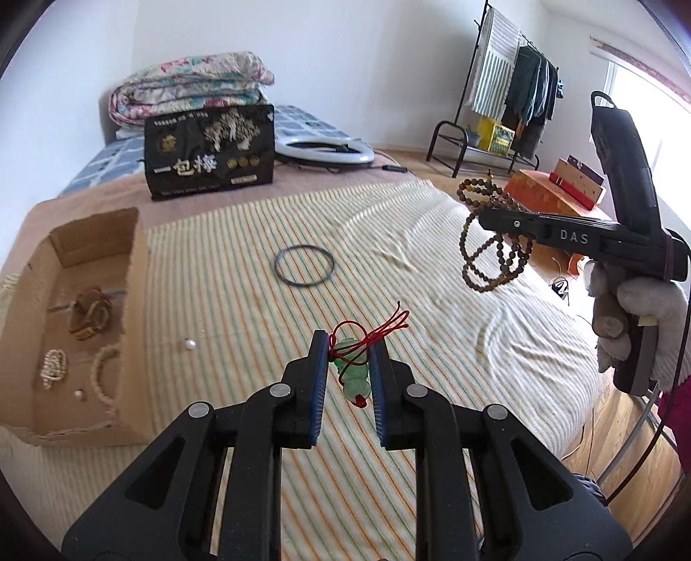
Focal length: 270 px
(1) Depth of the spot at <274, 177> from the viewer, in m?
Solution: Around 0.480 metres.
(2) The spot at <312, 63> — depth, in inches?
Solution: Around 50.3 inches.
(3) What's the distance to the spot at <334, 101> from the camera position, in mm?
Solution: Around 1530 millimetres.
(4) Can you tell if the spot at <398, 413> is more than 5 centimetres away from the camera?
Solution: Yes.
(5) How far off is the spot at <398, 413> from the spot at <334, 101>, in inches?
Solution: Around 74.5 inches.
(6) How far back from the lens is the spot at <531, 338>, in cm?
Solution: Around 27.7 centimetres.
